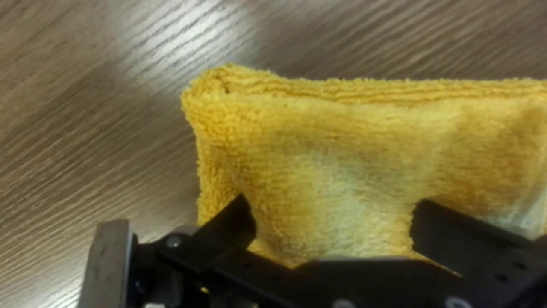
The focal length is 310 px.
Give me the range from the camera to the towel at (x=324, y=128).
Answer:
about 13.2 cm
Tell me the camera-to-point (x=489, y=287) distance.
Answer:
about 7.5 cm
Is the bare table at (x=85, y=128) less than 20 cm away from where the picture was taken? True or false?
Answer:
true
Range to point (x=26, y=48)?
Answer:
about 15.3 cm
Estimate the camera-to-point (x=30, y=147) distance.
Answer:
about 16.3 cm
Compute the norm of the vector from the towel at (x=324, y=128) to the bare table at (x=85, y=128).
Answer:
about 11.8 cm
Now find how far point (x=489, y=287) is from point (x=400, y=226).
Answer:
about 6.9 cm
